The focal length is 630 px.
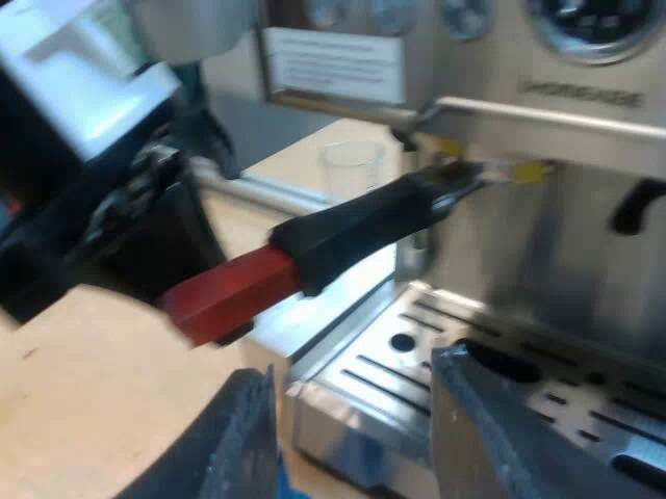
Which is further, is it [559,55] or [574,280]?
[574,280]

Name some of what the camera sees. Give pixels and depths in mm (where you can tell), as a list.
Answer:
- slotted metal drip tray (417,365): 387 mm
- clear measuring glass (352,166)
- steam wand (636,203): 272 mm
- espresso machine (583,207): 348 mm
- handle (364,228): 258 mm

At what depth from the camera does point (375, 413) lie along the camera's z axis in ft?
1.181

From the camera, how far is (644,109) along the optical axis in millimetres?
198

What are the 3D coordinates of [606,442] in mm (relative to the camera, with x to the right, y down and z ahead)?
(135, 93, 327)

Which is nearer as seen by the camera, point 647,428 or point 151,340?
point 647,428

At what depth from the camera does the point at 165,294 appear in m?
0.251

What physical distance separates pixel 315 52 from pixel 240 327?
120 mm

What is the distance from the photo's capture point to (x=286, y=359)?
0.417 metres

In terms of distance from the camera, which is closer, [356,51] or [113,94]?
[113,94]

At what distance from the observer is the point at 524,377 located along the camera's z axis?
37.0 centimetres

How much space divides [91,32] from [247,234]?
0.439m

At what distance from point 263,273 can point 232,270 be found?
13 mm

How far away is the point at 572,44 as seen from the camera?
20.3 centimetres

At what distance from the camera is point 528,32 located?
0.685 feet

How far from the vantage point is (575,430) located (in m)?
0.335

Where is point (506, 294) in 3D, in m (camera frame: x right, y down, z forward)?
(0.106, 0.022, 0.411)

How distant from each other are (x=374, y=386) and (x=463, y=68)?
8.15 inches
